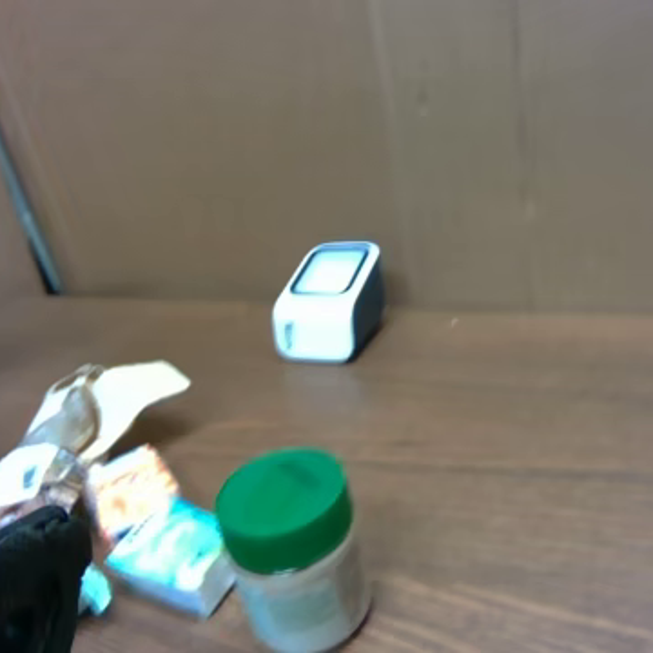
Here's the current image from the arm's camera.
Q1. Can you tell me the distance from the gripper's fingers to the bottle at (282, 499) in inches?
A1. Around 7.9 inches.

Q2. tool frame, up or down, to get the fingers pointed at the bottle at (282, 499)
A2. Down.

